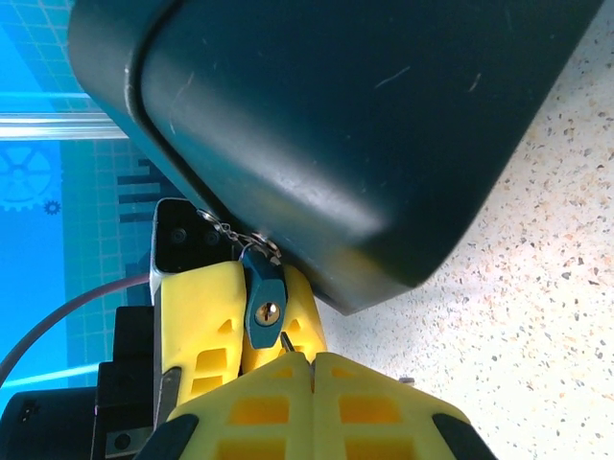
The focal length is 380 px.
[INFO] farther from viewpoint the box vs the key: key
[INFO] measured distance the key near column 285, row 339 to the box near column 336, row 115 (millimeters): 89
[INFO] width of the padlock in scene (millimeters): 12
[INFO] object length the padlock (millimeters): 30
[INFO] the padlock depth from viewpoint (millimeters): 117
